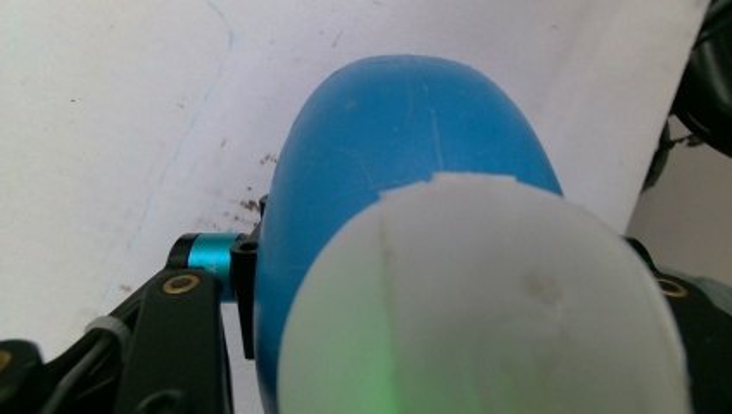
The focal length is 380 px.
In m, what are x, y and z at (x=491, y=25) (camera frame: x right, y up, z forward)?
(0.088, 0.129, 0.264)

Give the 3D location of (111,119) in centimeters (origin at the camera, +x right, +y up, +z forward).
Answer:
(-16.9, 5.8, 24.6)

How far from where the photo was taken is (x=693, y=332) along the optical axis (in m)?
0.071

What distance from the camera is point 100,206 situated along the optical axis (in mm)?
241

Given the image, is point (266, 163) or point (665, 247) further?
point (665, 247)

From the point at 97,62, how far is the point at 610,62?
0.355 m

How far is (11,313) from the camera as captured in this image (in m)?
0.231

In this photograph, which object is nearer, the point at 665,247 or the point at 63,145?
the point at 63,145

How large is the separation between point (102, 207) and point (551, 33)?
32.8 centimetres

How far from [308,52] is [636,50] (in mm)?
235

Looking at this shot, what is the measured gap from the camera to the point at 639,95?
265 mm

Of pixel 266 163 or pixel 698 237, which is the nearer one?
pixel 266 163

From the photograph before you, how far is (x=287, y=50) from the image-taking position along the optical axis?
10.07 inches

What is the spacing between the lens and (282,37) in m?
0.256

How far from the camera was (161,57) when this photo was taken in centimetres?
25.1

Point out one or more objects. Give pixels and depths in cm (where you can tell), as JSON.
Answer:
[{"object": "bottle", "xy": [406, 145]}, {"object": "scuffed white sheet", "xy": [111, 130], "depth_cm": 24.5}]

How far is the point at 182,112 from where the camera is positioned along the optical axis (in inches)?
9.79

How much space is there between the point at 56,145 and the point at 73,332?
0.120 metres
